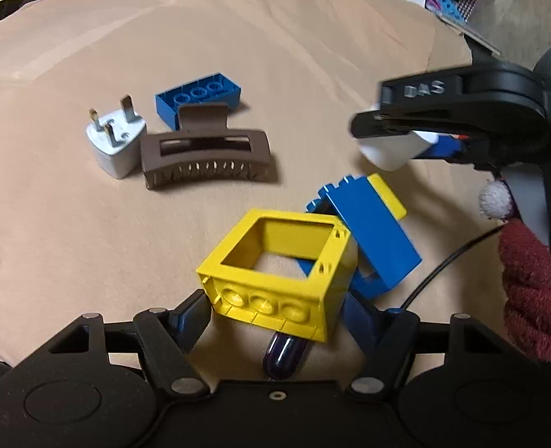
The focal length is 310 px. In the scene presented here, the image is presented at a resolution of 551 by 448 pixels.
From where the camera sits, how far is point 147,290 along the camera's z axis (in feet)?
0.535

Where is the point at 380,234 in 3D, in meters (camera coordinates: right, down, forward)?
(0.057, 0.006, 0.160)

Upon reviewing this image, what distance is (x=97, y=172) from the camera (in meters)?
0.189

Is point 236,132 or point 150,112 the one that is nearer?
point 236,132

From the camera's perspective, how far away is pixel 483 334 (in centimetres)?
7.5

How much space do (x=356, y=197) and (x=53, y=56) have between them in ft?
1.257

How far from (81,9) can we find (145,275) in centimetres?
57.4

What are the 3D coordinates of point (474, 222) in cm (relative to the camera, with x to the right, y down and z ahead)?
(21.6, -0.2, 28.4)

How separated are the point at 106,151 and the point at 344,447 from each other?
0.191 meters

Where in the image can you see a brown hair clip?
(206, 158)

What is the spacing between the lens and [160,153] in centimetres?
17.8

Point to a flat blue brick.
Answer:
(198,98)

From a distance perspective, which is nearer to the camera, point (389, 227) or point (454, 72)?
point (454, 72)

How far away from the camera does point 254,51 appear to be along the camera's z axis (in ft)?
1.045

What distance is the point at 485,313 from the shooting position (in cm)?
22.1

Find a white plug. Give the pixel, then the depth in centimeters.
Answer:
(114, 150), 16.9 centimeters

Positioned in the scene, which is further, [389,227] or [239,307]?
[389,227]

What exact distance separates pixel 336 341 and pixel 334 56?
0.369 m

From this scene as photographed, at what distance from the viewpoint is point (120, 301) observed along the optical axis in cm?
15.7

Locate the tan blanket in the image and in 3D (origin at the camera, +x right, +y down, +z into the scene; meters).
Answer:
[71,59], at (-0.236, -0.190, 0.258)

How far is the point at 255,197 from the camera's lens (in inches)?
8.19
